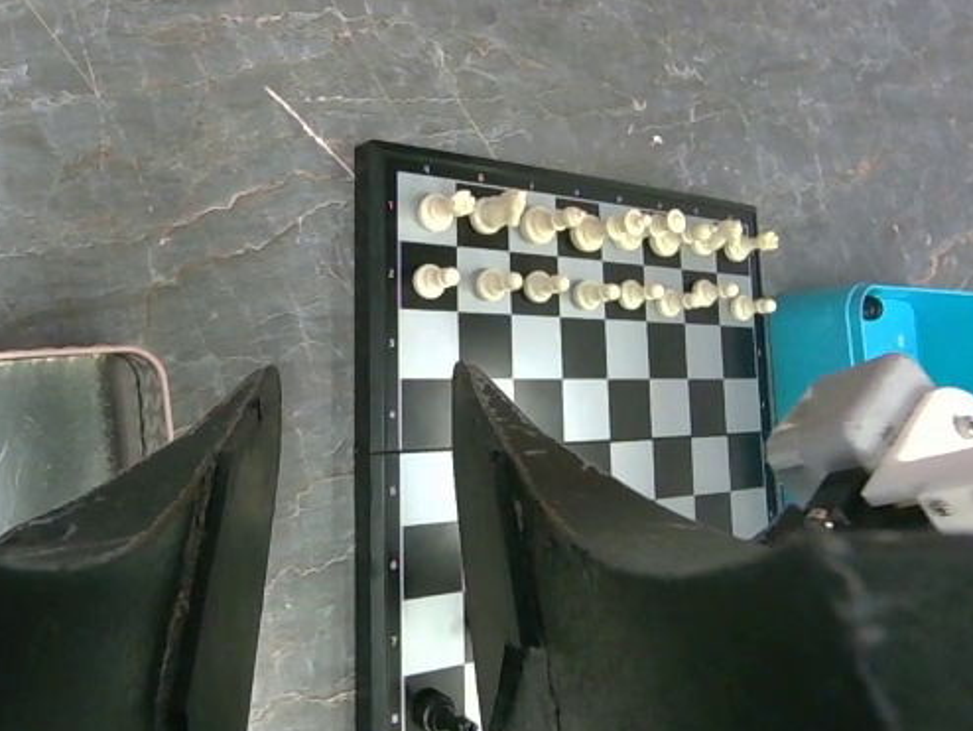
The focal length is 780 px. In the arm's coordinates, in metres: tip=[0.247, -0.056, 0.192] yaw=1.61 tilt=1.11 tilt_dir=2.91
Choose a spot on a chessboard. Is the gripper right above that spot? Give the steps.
Chessboard: pixel (652, 397)
Spot straight below the gripper: (175, 399)
Gap right in the picture ≈ 0.266 m
Gap up in the picture ≈ 0.004 m
Picture right, in the arm's axes = (cos(yaw), sin(yaw)) = (cos(1.61), sin(1.61)) = (-0.039, 0.999)
Picture up, in the arm's axes = (-sin(yaw), cos(yaw)) = (-0.999, -0.039)
Move = gap right × picture right + gap up × picture up = 0.266 × (-0.039, 0.999) + 0.004 × (-0.999, -0.039) = (-0.014, 0.266) m
Target = tip + move = (0.247, -0.056) + (-0.014, 0.266) = (0.233, 0.210) m
Length of the move = √((-0.014)² + 0.266²) = 0.266 m
Lined up (within 0.02 m)? 0.266 ≥ 0.02, so no
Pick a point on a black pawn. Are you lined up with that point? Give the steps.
Black pawn: pixel (434, 712)
Spot straight below the gripper: (175, 399)
Gap right in the picture ≈ 0.120 m
Gap up in the picture ≈ -0.131 m
Picture right, in the arm's axes = (cos(yaw), sin(yaw)) = (cos(1.61), sin(1.61)) = (-0.039, 0.999)
Picture up, in the arm's axes = (-sin(yaw), cos(yaw)) = (-0.999, -0.039)
Move = gap right × picture right + gap up × picture up = 0.120 × (-0.039, 0.999) + (-0.131) × (-0.999, -0.039) = (0.126, 0.125) m
Target = tip + move = (0.247, -0.056) + (0.126, 0.125) = (0.373, 0.069) m
Length of the move = √(0.126² + 0.125²) = 0.177 m
Lined up (within 0.02 m)? 0.177 ≥ 0.02, so no
